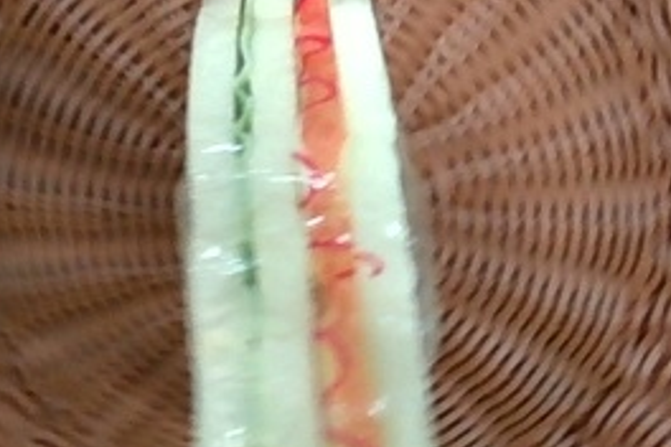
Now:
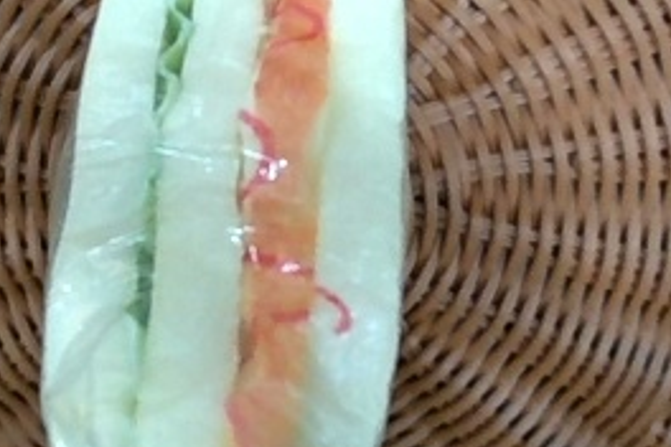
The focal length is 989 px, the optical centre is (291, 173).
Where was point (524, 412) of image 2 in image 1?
[512, 351]
